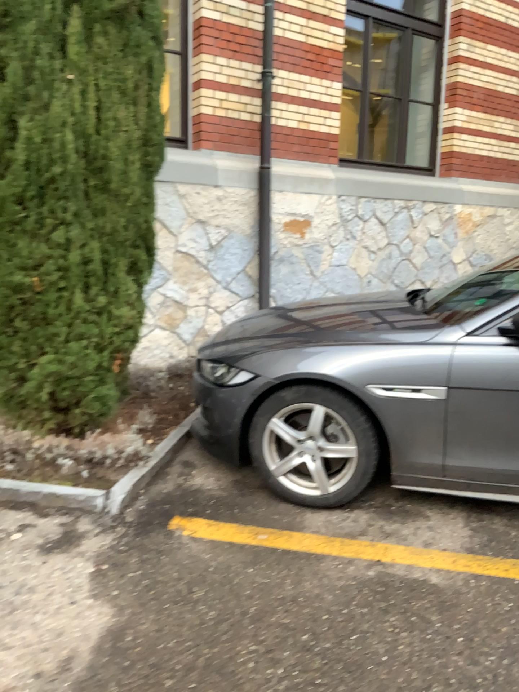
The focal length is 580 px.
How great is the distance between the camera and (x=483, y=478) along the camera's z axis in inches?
103

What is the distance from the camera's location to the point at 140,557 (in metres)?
2.44

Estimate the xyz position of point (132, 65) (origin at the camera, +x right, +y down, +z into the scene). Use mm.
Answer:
(-648, -1408, 2979)

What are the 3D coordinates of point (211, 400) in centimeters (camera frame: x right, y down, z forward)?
(-25, 32, 299)

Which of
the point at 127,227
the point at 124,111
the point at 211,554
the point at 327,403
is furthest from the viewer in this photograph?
the point at 127,227

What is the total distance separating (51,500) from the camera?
2799mm

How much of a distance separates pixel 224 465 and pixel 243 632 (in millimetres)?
1335

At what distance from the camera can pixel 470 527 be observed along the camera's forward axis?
2.67 m

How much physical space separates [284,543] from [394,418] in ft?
2.46

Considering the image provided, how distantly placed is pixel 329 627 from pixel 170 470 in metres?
1.45

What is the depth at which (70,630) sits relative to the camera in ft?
6.57

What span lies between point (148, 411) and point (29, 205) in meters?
1.47

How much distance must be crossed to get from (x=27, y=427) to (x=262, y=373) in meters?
1.36

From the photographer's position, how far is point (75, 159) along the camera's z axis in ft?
9.48

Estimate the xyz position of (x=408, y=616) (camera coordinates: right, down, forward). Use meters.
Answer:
(0.54, 1.01, 2.10)

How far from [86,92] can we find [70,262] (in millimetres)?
846

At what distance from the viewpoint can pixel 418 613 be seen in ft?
6.93

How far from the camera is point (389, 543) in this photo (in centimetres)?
256

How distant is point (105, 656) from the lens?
1.88m

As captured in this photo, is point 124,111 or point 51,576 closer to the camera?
point 51,576

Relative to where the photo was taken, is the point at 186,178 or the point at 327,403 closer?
the point at 327,403

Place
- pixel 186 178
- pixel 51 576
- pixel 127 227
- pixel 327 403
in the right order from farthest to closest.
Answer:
pixel 186 178 > pixel 127 227 > pixel 327 403 > pixel 51 576

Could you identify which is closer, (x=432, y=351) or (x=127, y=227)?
(x=432, y=351)
